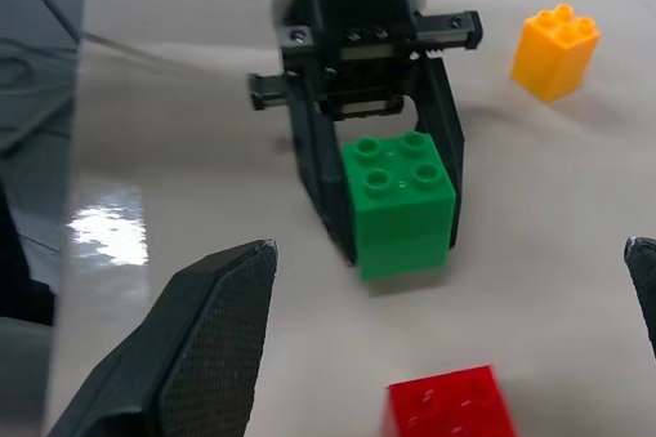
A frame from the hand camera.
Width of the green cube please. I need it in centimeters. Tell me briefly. That'd be about 3.3 cm.
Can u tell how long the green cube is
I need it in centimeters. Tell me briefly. Probably 4.8 cm.
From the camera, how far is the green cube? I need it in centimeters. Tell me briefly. 16.7 cm from the camera.
